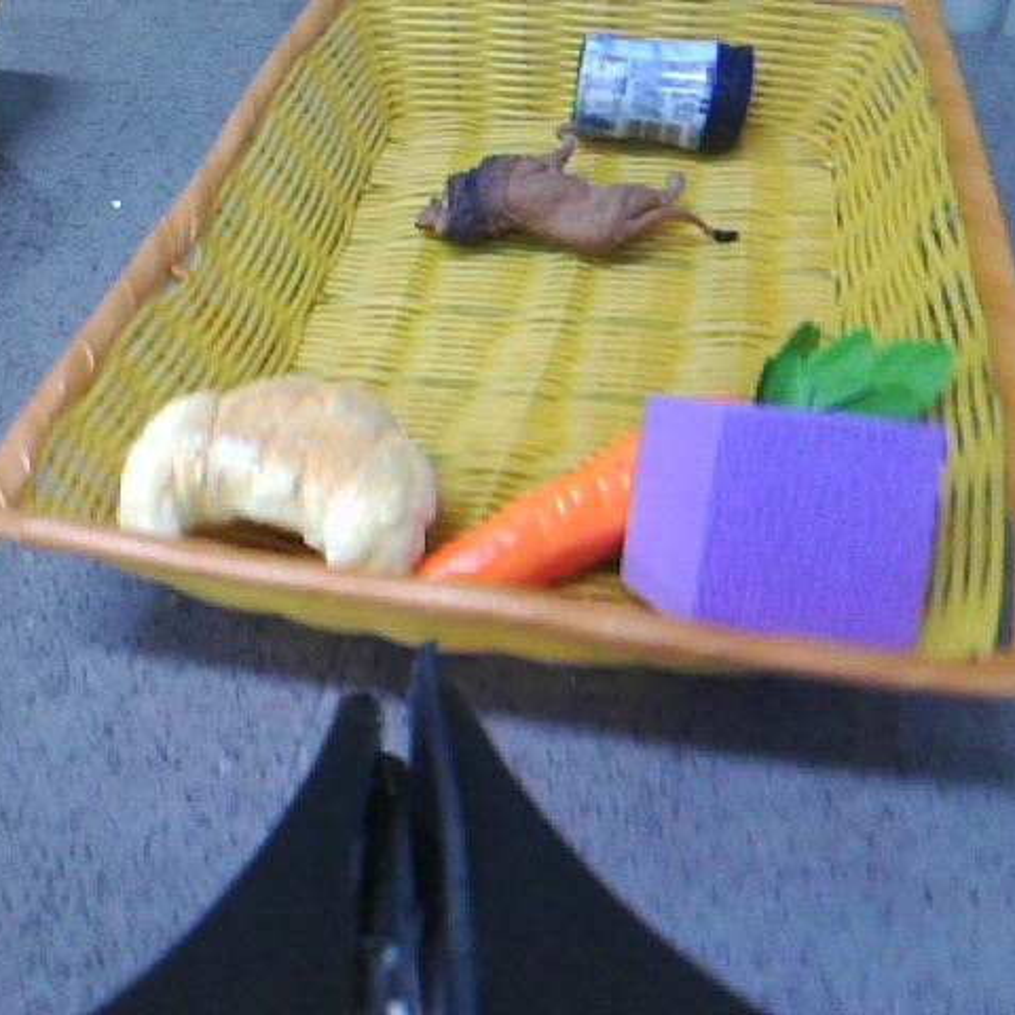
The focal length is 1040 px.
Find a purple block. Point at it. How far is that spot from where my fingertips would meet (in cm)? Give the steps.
Where the fingertips would meet: at (411, 768), depth: about 11.7 cm
Purple block: at (779, 519), depth: about 26.5 cm
Ahead = object depth - fingertip depth = 26.5 - 11.7 = 14.8 cm
Right of the fingertips: about 9.7 cm
Down from the fingertips: about -2.3 cm
Straight-line distance = sqrt(ahead^2 + right^2 + down^2) = sqrt(14.8^2 + 9.7^2 + (-2.3)^2) = 17.8 cm
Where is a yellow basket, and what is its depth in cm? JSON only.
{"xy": [514, 354], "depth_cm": 42.1}
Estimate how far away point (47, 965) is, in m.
0.275
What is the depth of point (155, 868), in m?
0.291
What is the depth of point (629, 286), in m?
0.447
